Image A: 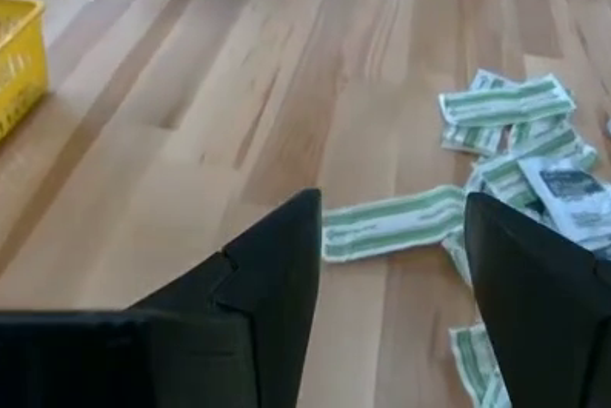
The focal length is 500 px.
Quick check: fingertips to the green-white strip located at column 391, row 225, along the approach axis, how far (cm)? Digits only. 14
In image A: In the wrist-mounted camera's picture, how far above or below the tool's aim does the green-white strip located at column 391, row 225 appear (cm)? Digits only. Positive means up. -8
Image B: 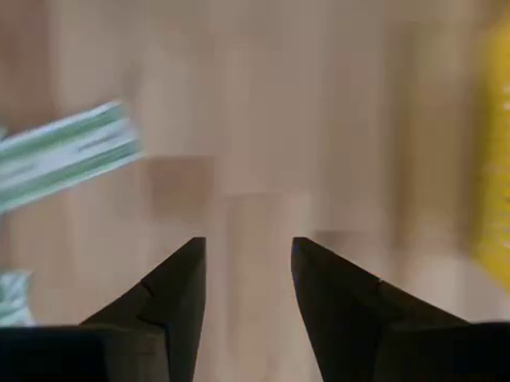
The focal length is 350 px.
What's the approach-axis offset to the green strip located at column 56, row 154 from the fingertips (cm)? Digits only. 8
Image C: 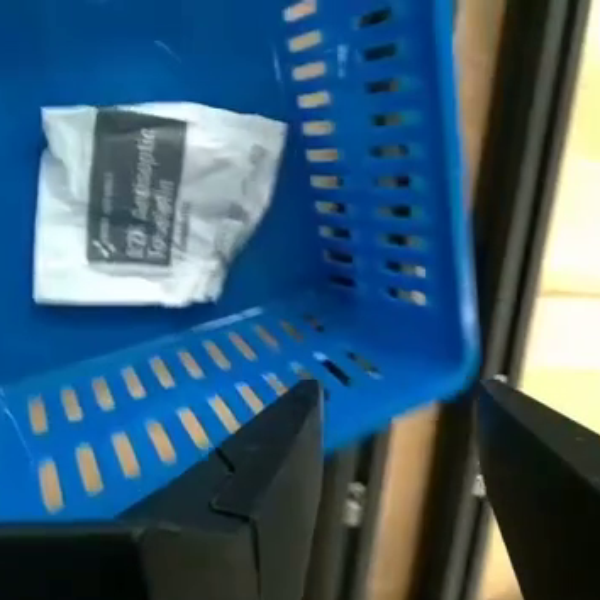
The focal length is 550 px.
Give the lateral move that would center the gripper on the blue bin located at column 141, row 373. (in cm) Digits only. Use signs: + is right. -6
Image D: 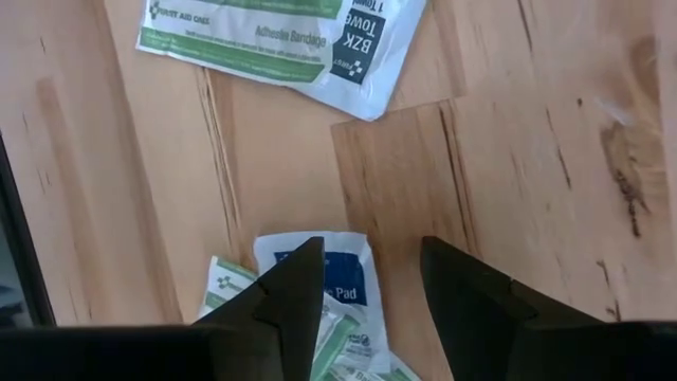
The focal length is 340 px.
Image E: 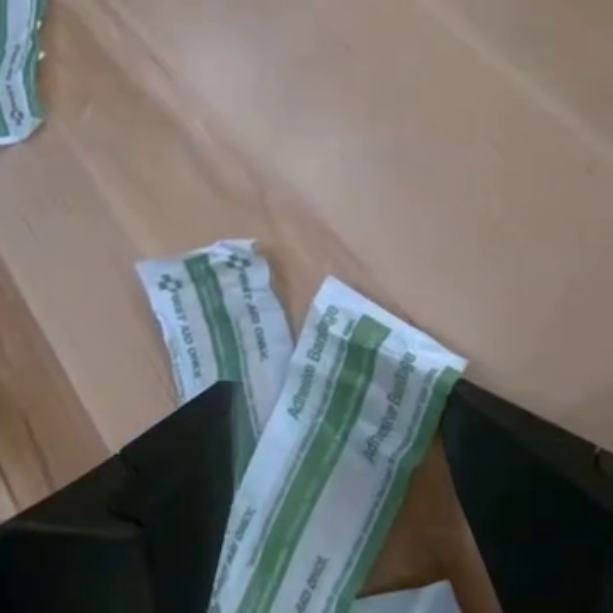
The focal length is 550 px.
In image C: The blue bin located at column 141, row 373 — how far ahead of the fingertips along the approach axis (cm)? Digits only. 3
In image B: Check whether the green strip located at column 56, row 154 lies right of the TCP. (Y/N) N
